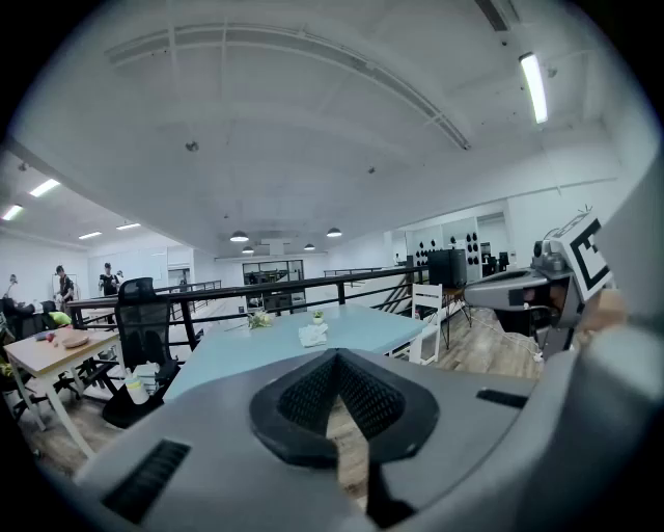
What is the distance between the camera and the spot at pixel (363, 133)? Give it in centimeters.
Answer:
242.3 centimeters
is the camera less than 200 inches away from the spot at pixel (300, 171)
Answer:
yes
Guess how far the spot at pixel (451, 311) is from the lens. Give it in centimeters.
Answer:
255.7 centimeters
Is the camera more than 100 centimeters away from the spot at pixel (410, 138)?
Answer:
yes
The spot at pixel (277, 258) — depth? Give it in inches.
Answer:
275.5 inches
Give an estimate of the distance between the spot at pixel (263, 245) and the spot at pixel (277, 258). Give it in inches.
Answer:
34.3 inches
